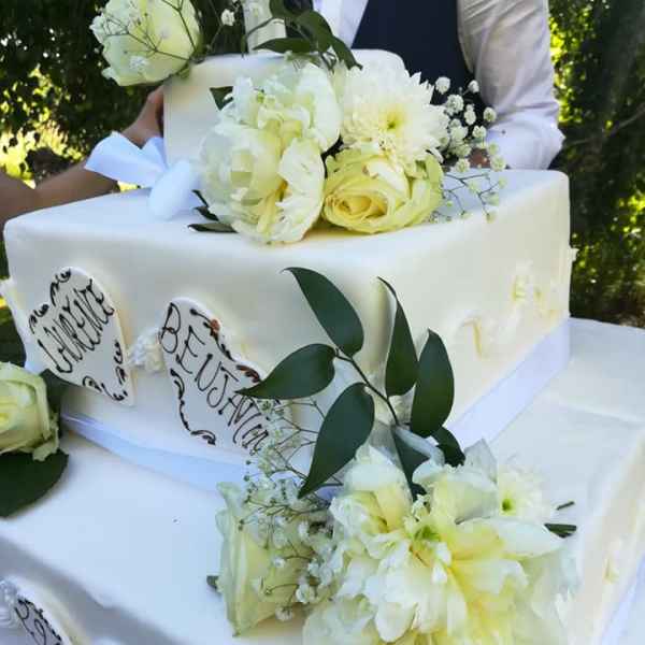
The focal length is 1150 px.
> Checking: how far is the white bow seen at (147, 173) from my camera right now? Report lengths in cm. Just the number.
87.8
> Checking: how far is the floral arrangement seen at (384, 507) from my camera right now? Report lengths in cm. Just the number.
61.9
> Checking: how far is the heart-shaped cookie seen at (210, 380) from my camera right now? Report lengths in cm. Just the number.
76.2
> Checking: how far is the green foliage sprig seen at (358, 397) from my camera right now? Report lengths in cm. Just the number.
65.4
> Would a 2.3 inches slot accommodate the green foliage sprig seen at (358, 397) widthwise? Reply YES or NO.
NO
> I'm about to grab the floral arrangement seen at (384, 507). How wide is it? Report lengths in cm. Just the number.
21.1
